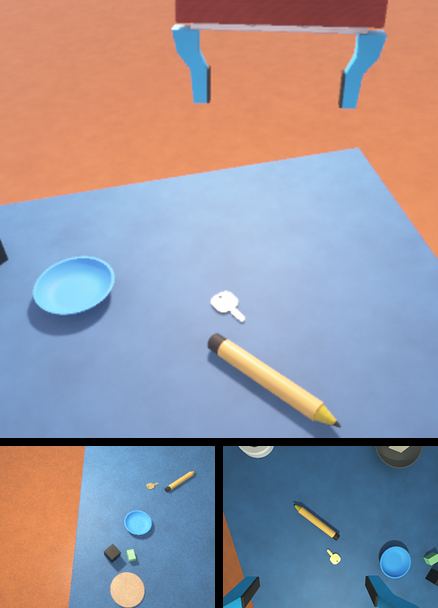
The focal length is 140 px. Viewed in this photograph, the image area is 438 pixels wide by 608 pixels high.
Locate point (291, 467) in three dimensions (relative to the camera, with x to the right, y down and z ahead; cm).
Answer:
(-10.3, -15.7, 37.1)

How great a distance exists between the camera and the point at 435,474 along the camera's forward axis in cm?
41.3

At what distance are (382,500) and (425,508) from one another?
13.2cm

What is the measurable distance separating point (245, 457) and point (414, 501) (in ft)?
1.55

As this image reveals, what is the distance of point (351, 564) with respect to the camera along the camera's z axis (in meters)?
0.40

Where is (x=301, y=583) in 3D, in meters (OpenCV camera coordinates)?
(-0.079, 0.154, 0.391)

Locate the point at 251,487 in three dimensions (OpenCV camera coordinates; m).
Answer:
(-0.205, -0.102, 0.363)

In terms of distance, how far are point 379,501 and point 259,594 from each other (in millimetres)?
415

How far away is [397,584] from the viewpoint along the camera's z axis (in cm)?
42.0

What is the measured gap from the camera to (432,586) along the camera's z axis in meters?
0.43

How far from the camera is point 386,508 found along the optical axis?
40.4 cm

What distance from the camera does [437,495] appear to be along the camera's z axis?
418 mm

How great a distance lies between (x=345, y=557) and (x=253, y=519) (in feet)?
0.88

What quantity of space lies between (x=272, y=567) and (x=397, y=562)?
1.139 ft

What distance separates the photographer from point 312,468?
37.7 centimetres

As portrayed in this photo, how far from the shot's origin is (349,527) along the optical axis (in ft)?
1.30

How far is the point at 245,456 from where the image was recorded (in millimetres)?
357

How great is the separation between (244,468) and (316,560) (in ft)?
1.01
